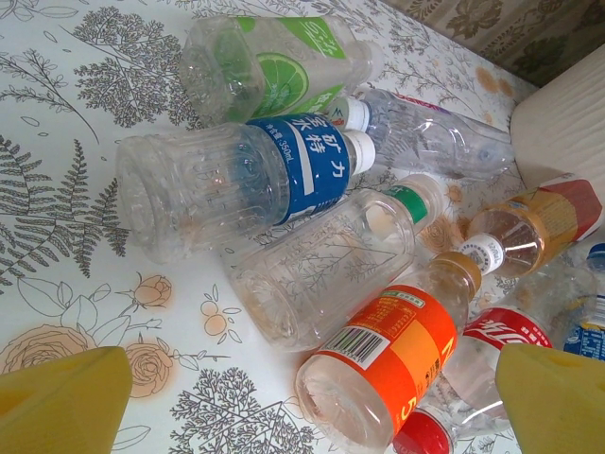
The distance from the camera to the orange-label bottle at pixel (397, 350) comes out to 0.191 meters.
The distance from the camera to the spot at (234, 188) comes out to 0.183 meters.
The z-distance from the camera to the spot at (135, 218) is 0.184 meters.
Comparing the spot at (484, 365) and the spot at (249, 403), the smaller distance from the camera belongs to the spot at (249, 403).
